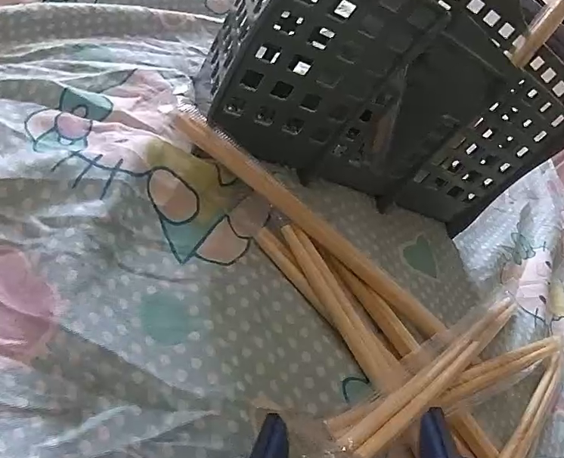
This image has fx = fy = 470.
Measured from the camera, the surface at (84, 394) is 10.9 cm away.
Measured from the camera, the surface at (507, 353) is 20.3 cm away.
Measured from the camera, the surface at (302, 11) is 15.8 cm away.
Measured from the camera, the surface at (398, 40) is 17.0 cm away.
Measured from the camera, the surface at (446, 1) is 22.2 cm away.
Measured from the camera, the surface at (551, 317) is 27.8 cm away.
